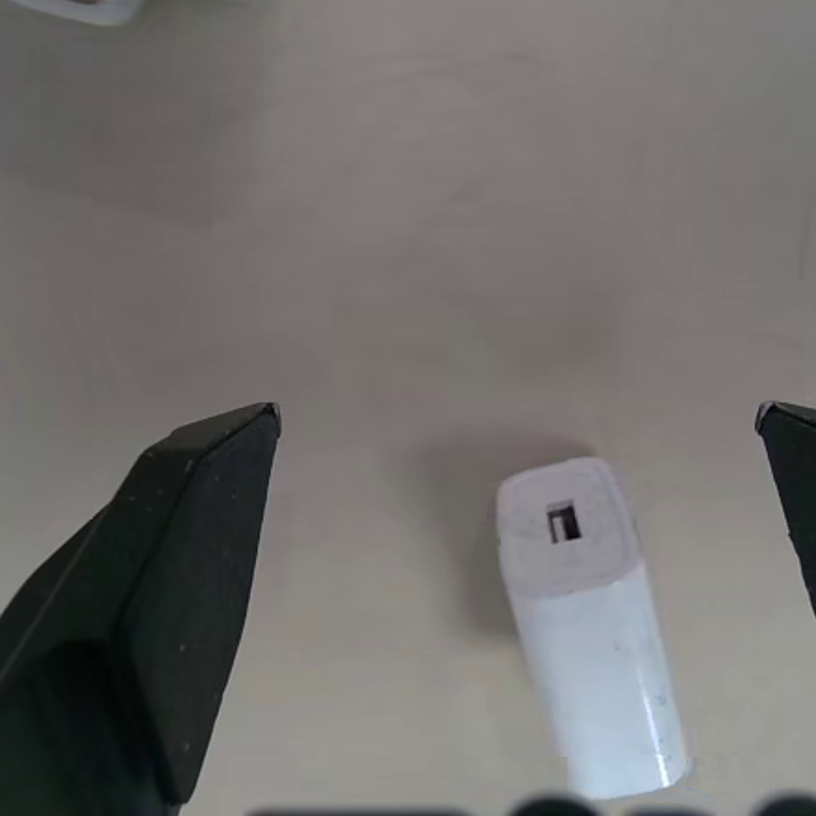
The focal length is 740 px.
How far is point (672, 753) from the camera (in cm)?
13.4
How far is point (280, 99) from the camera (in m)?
0.121
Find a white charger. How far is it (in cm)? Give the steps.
Position in the image: (588, 638)
Edge pixels: (524, 649), (654, 612)
Apparent span = √((654 − 524)² + (649 − 612)²) = 135 px
Physical span ≈ 2.3 cm
Depth = focal length × physical span ÷ apparent span = 740 × 2.3 ÷ 135 = 12.6 cm
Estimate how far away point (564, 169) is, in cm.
12.6
